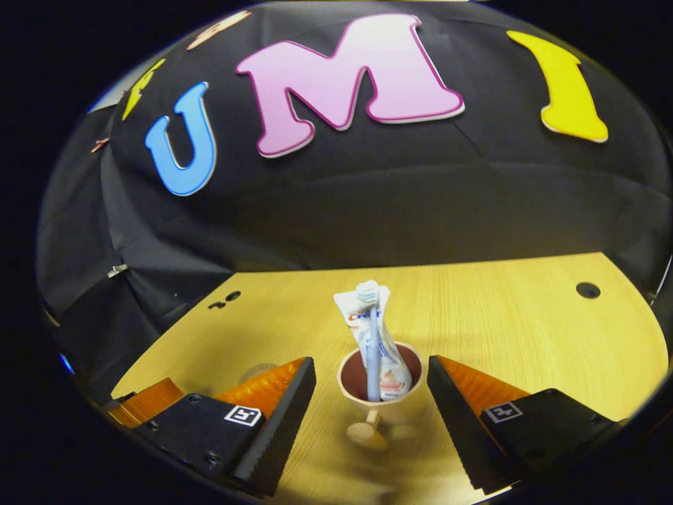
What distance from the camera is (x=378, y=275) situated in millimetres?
478

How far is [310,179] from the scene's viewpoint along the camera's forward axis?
1.286ft

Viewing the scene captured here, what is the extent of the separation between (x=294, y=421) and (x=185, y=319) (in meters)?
0.685

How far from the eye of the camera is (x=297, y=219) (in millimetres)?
471

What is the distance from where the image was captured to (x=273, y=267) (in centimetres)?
64.2

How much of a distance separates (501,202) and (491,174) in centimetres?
5.8

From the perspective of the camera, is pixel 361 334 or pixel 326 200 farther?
pixel 326 200

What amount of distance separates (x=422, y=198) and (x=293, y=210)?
255 mm

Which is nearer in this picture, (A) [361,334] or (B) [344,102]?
(A) [361,334]

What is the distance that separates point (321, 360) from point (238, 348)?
19.3 cm

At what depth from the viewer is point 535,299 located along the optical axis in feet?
0.785

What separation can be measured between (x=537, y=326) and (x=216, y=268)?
89.6cm

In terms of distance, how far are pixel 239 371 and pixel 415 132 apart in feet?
1.717

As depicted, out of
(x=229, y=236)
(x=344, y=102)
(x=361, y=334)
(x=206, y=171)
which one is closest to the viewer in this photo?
(x=361, y=334)

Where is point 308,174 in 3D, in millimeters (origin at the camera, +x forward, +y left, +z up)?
(385, 53, 158)

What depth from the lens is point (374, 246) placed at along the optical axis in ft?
1.494

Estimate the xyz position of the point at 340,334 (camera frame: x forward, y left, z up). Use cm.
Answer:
(34.5, -0.3, -15.0)

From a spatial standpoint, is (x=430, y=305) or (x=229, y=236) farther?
(x=229, y=236)

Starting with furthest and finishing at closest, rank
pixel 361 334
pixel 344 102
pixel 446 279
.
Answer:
pixel 446 279, pixel 344 102, pixel 361 334

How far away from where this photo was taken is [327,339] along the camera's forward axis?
0.342 metres

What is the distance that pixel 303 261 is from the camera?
57.1cm

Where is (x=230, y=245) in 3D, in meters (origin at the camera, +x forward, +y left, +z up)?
(0.620, 0.318, 0.027)

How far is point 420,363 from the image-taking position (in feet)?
0.491
